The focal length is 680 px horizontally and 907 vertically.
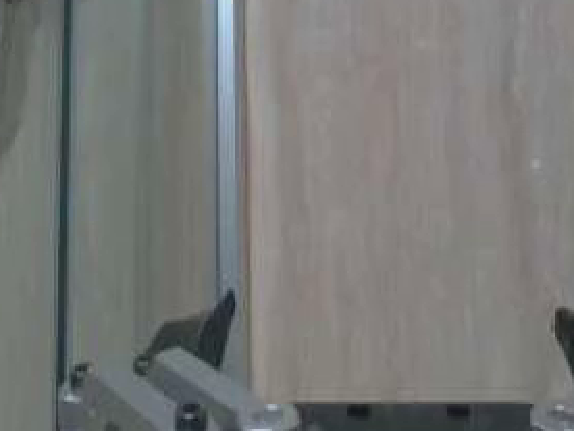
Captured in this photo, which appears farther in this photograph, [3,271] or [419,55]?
[419,55]

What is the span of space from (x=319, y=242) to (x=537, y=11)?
0.365 metres

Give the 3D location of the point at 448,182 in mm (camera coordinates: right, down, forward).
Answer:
(205, -32, 853)

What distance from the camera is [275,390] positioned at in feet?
2.890

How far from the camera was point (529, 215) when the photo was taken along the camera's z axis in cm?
82.4

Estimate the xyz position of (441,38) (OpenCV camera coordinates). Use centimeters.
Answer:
(20.3, -17.5, 86.7)

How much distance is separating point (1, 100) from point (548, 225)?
0.617 meters

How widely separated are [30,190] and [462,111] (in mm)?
539

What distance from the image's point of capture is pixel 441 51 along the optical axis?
2.843 feet

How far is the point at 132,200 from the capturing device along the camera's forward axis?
0.661m

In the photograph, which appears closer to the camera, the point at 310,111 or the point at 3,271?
the point at 3,271

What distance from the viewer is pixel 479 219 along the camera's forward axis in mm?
839

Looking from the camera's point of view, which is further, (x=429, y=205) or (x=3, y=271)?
(x=429, y=205)

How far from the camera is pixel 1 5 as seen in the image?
19.85 inches

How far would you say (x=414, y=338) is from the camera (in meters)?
0.845

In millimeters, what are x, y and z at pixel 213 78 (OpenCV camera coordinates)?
(-96, -134, 882)

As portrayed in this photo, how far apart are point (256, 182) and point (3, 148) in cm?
44.4

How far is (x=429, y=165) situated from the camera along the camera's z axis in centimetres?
86.0

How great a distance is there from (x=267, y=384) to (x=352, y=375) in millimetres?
110

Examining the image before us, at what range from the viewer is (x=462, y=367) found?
0.827 metres

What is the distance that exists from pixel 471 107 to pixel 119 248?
46.1 cm
